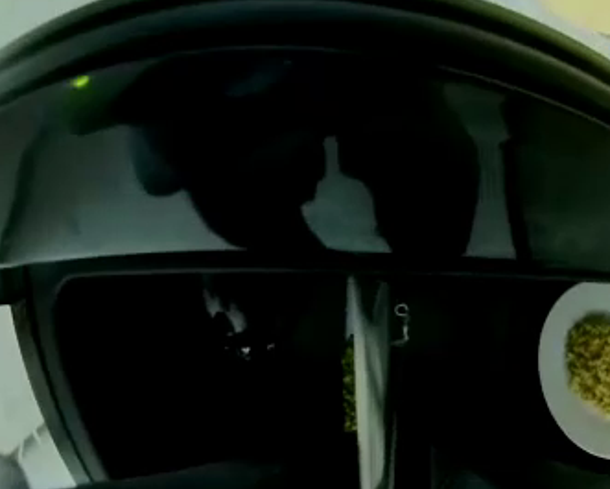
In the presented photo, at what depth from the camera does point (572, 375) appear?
0.147 metres

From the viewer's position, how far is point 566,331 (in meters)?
0.166

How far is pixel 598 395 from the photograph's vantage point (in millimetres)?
116

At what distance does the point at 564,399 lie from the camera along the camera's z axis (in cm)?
14.7

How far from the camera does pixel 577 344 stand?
0.493ft

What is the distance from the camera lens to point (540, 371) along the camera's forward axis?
18.4 cm

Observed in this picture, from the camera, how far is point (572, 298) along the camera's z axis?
6.58 inches
